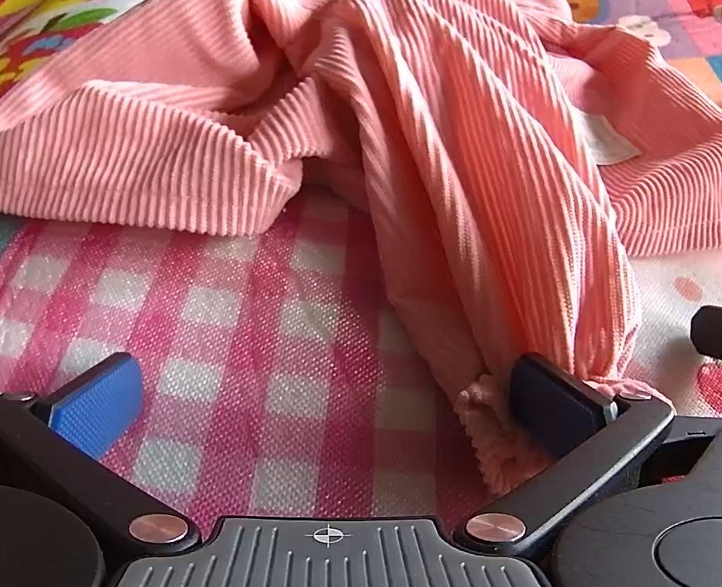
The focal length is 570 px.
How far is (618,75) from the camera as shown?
11.72 inches

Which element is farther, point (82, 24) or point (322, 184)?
point (82, 24)

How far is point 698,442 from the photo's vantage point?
87 mm

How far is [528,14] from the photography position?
33.1cm

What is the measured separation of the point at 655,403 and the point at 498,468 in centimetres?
5.6

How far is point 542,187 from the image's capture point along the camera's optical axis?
0.17m

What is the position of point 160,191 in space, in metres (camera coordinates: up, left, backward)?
(0.032, 0.064, -0.175)

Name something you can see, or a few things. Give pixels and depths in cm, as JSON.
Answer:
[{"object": "crumpled pink ribbed garment", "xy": [401, 101], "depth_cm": 19.2}, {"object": "colourful play mat", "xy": [211, 331], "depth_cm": 16.9}]

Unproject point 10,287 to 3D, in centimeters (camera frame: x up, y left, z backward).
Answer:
(-0.1, 11.6, -16.5)

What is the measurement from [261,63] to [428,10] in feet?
0.26

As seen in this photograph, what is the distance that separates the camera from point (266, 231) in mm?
201

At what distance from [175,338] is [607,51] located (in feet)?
1.00

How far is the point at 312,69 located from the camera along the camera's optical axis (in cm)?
20.7

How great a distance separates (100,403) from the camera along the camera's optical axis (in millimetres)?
116

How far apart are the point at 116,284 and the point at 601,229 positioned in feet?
0.51

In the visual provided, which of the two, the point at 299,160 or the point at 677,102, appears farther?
the point at 677,102

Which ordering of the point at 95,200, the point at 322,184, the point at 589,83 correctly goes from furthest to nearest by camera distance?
the point at 589,83
the point at 322,184
the point at 95,200

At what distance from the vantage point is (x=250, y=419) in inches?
5.95
